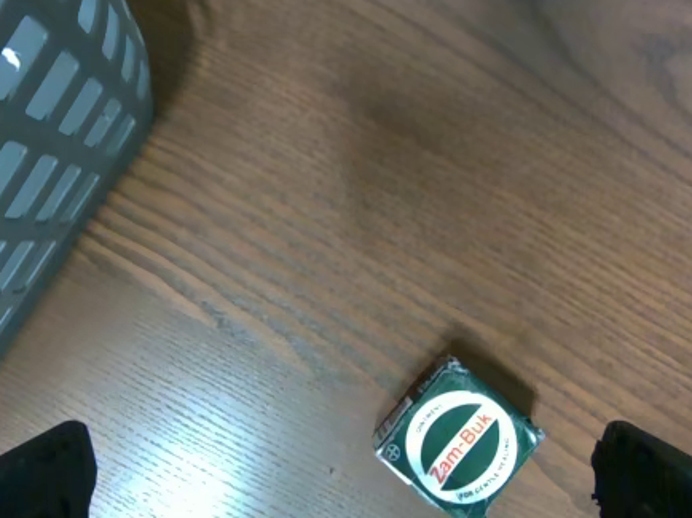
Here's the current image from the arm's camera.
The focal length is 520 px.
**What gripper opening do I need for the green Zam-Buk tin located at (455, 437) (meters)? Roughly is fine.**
The green Zam-Buk tin located at (455, 437) is approximately 0.07 m in width.

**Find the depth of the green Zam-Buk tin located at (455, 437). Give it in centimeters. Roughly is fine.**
The camera is separated from the green Zam-Buk tin located at (455, 437) by 26 cm.

